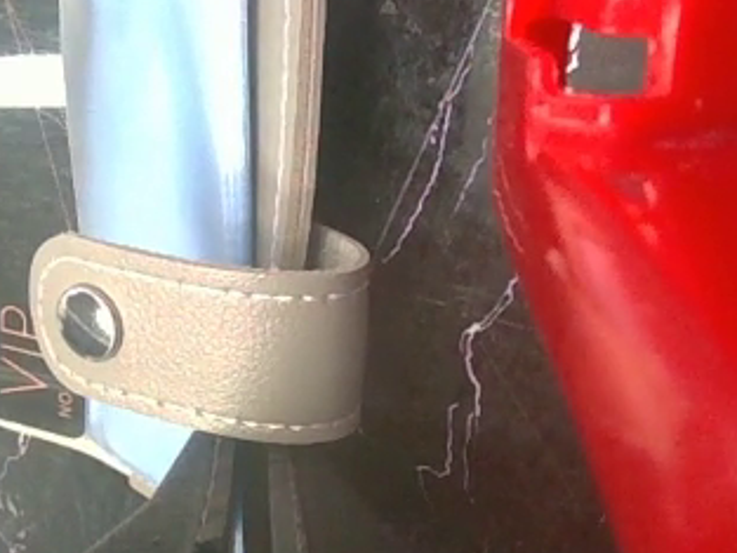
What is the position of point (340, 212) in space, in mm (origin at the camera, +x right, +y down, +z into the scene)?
(-4, -9, 142)

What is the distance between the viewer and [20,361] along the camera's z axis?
18.5 cm

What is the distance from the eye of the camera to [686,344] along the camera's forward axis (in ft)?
0.170

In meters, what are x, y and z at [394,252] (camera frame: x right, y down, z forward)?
(0.003, -0.003, 0.137)

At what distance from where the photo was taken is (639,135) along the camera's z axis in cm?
6.4

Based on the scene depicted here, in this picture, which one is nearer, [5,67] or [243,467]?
[243,467]

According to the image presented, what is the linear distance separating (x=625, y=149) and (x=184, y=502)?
2.42 inches

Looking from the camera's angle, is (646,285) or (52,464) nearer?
(646,285)

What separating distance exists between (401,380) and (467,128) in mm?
36

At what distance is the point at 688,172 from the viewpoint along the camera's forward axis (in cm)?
6.3

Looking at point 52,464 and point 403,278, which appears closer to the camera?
point 403,278

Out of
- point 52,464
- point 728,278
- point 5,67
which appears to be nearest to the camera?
point 728,278

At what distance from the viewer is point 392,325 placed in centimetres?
13.9

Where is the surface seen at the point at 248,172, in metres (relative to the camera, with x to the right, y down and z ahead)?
(-0.015, -0.012, 0.122)

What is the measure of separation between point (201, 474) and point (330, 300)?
0.025 m

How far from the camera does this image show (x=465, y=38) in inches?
4.84

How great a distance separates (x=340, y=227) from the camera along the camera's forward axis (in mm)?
142

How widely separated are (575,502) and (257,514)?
0.040 metres

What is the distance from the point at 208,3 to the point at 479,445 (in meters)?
0.065

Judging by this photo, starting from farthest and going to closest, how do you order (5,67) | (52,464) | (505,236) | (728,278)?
(52,464) → (5,67) → (505,236) → (728,278)

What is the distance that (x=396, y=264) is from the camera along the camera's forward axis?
13.7 cm

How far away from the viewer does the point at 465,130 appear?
0.411 feet
